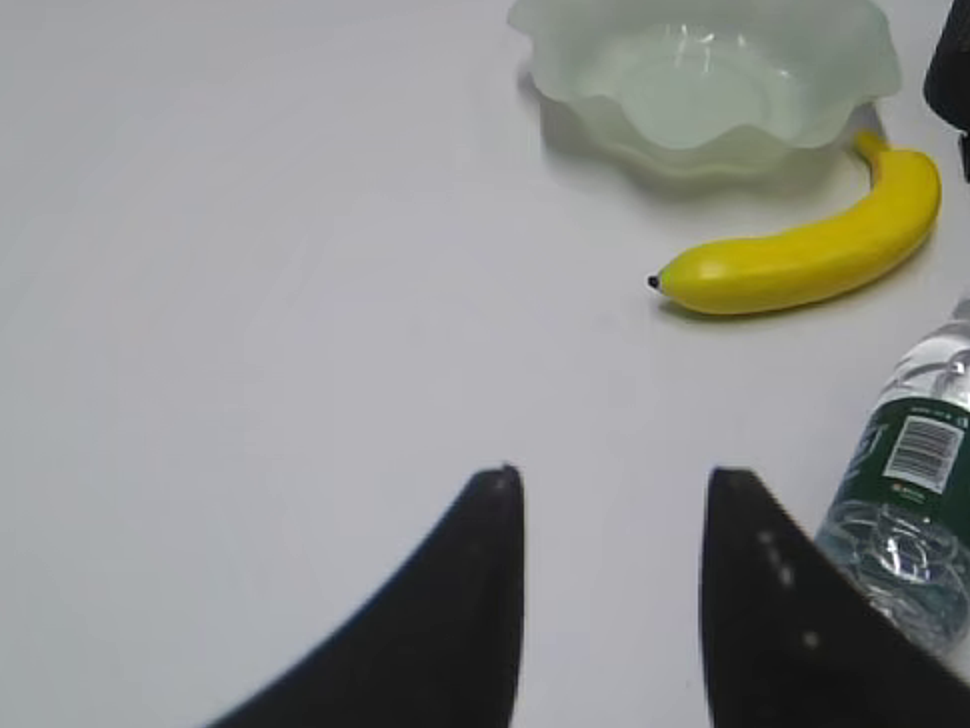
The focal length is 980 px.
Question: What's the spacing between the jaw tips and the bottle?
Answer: 0.246 m

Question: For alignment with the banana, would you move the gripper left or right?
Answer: right

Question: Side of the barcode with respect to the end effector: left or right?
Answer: right

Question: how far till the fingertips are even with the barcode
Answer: 0.213 m

